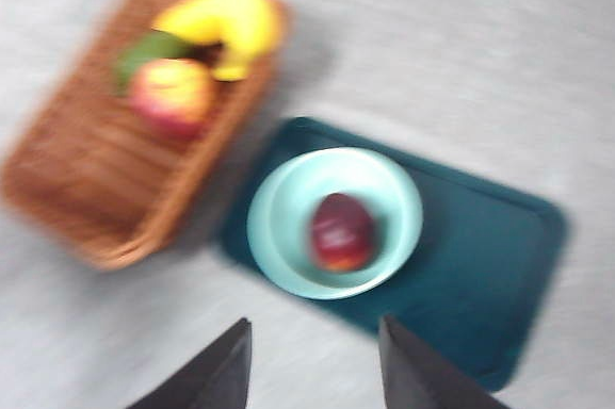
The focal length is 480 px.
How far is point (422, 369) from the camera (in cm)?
9.2
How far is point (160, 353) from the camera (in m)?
0.409
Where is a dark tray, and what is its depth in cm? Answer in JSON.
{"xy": [475, 284], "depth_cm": 37.3}
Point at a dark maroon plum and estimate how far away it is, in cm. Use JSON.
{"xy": [342, 231], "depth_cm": 35.1}
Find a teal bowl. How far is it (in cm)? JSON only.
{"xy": [285, 214], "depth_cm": 39.0}
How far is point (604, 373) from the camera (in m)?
0.333
